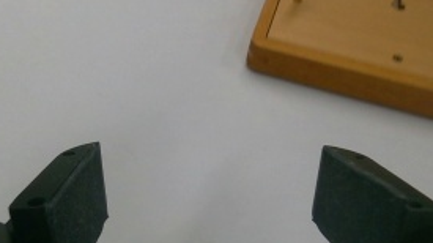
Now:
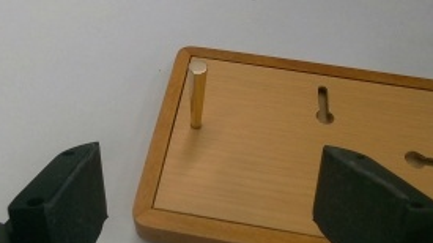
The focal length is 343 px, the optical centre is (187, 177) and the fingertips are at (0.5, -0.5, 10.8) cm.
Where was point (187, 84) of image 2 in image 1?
out of view
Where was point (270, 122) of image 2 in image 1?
[354, 4]
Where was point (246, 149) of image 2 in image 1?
[335, 16]
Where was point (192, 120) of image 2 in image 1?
out of view
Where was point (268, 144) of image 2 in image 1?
[352, 16]
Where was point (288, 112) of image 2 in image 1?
[369, 1]
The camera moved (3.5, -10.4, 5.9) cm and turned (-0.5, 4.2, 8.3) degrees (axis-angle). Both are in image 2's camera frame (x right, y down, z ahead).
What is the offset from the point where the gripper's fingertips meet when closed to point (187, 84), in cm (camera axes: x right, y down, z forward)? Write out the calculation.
In image 1: out of view, so can't triangulate
Depth ≈ 19.1 cm
Right of the camera = (x − centre x) × depth / focal length = (187 − 187) × 19.1 / 343 = 0.0 cm
Down from the camera = (y − centre y) × depth / focal length = (84 − 177) × 19.1 / 343 = -5.2 cm
From the fingertips = (right, down, depth) − fingertips = (0.0, -5.2, 19.1) − (0.5, -0.5, 10.8) = (-0.5, -4.7, 8.3) cm
Between the fingers? no
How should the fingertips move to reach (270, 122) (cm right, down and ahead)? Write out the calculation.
In image 1: (354, 4)
Lens distortion: small
Corrected for the turn = (354, 4) rotated by (0.5, -4.2, -8.3) degrees = (299, -15)
Disparity in y = -15 − 122 = -137 px
Pixels from centre = -15 − 177 = -192 px
Depth = (focal length × move down − pixels from centre × move ahead) / disparity = (343 × (-10.4) − (-192) × 5.9) / (-137) = (-3567.2 − (-1132.8)) / (-137) = -2434.4 / (-137) = 17.8 cm
Right of the camera = (x − centre x) × depth / focal length = (270 − 187) × 17.8 / 343 = 4.3 cm
Down from the camera = (y − centre y) × depth / focal length = (122 − 177) × 17.8 / 343 = -2.9 cm
From the fingertips = (right, down, depth) − fingertips = (4.3, -2.9, 17.8) − (0.5, -0.5, 10.8) = (3.8, -2.4, 7.0) cm
Between the fingers? no
